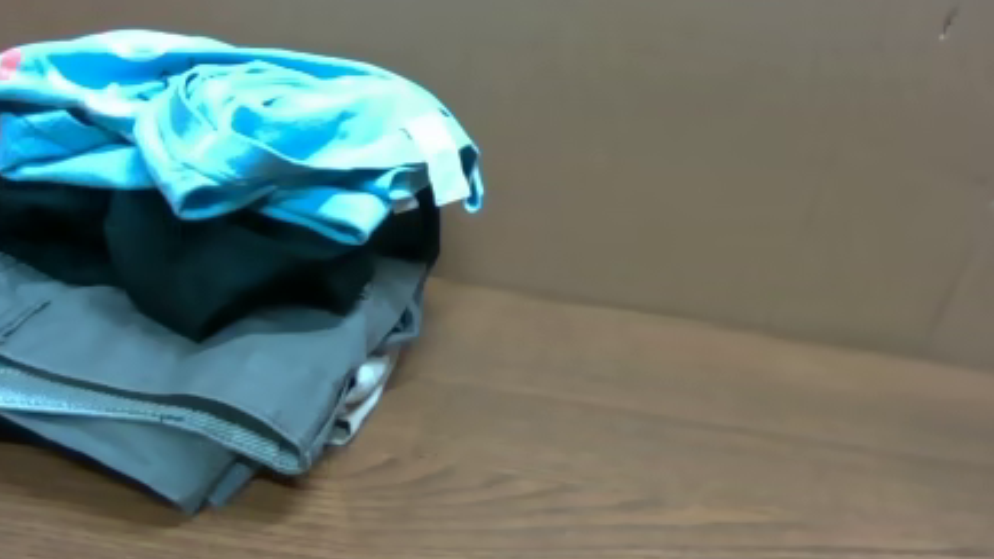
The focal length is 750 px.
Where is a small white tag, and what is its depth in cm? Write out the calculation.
Location: (429, 131)
Opposite edges: (422, 115), (457, 200)
Span in pixels = √((457 - 422)² + (200 - 115)²) = 92 px
Real span ≈ 4.6 cm
Distance = focal length · real span / span in pixels = 750 · 4.6 / 92 = 37.5 cm
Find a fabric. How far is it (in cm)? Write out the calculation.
Location: (209, 269)
Opposite edges: (194, 338), (205, 222)
Span in pixels = √((205 - 194)² + (338 - 222)²) = 117 px
Real span ≈ 5.1 cm
Distance = focal length · real span / span in pixels = 750 · 5.1 / 117 = 32.7 cm
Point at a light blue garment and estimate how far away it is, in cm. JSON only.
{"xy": [296, 134], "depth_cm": 33.8}
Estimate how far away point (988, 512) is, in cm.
44.9
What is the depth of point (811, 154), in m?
0.564
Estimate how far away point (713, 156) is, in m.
0.566
